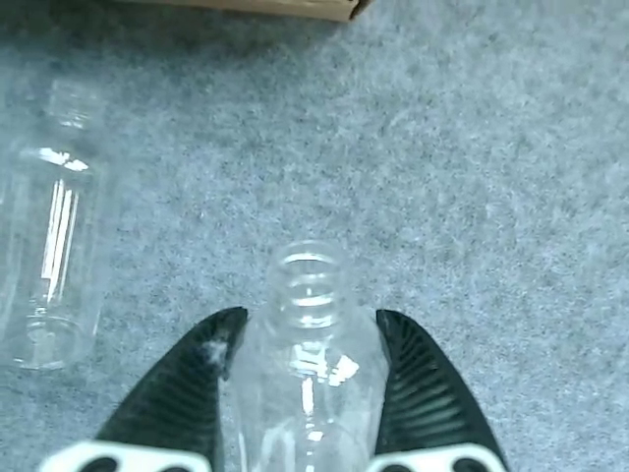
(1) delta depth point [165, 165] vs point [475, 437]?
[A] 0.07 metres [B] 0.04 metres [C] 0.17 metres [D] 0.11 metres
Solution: D
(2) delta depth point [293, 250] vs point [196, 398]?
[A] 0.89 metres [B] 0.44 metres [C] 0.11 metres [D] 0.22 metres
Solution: C
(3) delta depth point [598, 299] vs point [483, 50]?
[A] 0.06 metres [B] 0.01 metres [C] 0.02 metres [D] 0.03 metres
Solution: D
